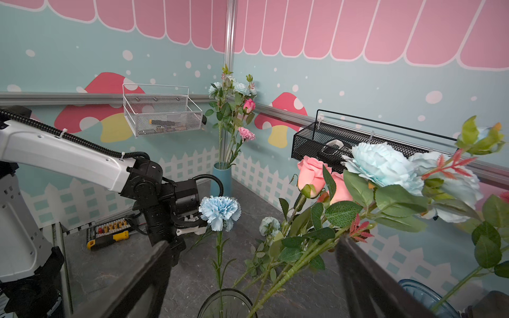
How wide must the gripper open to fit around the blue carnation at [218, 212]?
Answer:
The breadth of the blue carnation at [218, 212] is about 7.0 cm.
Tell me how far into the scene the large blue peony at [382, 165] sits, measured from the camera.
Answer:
From the lens, the large blue peony at [382, 165] is about 17.6 cm away.
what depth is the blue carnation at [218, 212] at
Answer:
The camera sees the blue carnation at [218, 212] at a depth of 28.5 cm.
